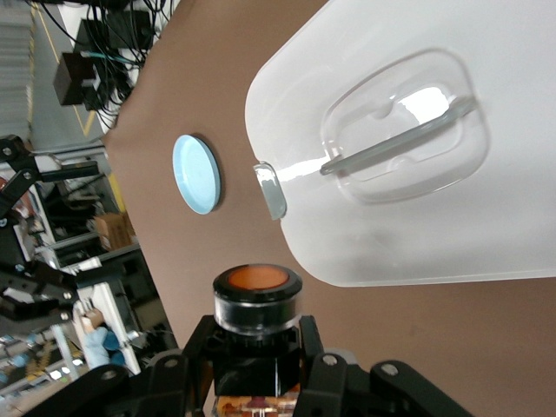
In camera coordinates, the point at (407, 277) has a depth of 0.284 metres.
The direct distance between the point at (216, 165) and the point at (380, 163) works out to 0.502 metres.
The point at (407, 277) lies at a distance from the point at (181, 308) of about 1.004 metres.
The picture puts the point at (299, 329) at a depth of 0.147 metres.
The real-world distance between the point at (410, 319) and the point at (299, 329) is approximately 0.381 metres.
The point at (154, 102) and the point at (216, 165) differ in depth, and the closer of them is the point at (216, 165).
When the point at (410, 319) and the point at (181, 308) are compared by distance to the camera, the closer is the point at (410, 319).
